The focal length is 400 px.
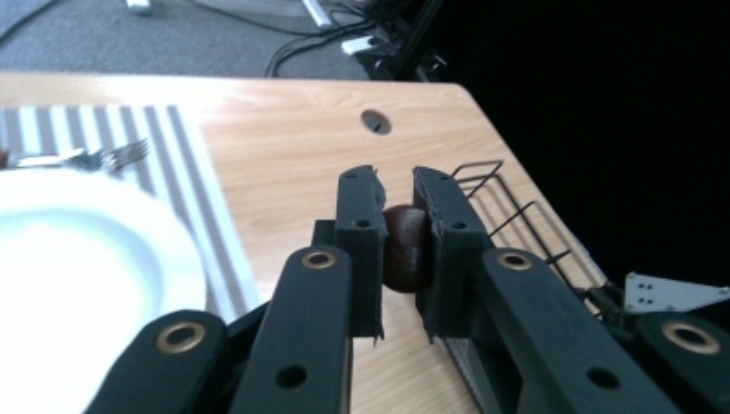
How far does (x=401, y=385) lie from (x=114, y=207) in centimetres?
29.5

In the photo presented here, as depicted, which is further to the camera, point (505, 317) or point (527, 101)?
point (527, 101)

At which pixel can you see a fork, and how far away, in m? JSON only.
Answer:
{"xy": [92, 156], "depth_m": 0.370}

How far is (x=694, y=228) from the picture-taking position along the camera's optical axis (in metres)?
1.074

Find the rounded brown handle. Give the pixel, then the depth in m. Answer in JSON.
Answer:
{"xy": [405, 244], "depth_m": 0.095}

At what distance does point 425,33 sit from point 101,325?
1.724 metres

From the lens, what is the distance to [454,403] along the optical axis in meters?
0.384

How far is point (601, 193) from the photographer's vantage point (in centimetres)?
127.6

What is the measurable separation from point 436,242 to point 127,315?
11.91 inches

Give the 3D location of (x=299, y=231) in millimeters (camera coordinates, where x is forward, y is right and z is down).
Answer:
(420, -69, 26)

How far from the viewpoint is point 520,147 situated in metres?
1.526

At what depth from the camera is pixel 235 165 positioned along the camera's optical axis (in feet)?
1.422

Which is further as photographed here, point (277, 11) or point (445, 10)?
point (277, 11)

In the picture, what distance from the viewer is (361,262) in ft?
0.279

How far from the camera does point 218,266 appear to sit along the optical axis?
14.30 inches

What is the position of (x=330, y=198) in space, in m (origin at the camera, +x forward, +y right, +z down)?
(0.464, -0.040, -0.010)

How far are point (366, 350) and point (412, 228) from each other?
1.017 feet

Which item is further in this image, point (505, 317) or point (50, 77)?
point (50, 77)

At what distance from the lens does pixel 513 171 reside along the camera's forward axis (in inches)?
25.63
